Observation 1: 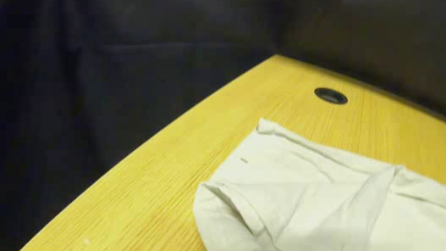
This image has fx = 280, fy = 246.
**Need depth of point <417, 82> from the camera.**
about 41.8 centimetres

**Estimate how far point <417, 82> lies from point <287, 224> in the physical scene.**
about 43.8 centimetres

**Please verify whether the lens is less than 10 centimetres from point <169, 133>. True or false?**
false

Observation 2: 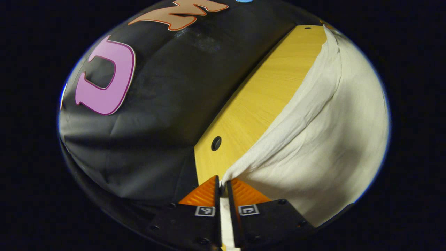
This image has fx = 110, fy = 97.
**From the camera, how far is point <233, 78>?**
about 36.8 centimetres

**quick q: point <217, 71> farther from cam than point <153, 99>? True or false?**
true

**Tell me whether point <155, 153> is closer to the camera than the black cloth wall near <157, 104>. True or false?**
false

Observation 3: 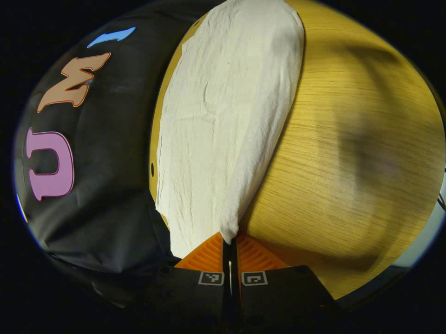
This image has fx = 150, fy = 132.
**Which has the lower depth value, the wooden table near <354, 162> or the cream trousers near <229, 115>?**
the wooden table

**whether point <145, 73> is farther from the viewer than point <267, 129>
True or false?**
true

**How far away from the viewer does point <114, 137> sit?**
about 45.8 centimetres

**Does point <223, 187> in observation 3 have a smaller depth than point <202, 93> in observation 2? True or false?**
true

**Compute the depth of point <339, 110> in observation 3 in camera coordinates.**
about 5.4 centimetres

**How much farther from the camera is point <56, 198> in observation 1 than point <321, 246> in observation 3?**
48.7 centimetres

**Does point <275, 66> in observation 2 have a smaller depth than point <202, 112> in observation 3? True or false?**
false

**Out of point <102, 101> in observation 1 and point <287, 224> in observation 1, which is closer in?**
point <287, 224> in observation 1

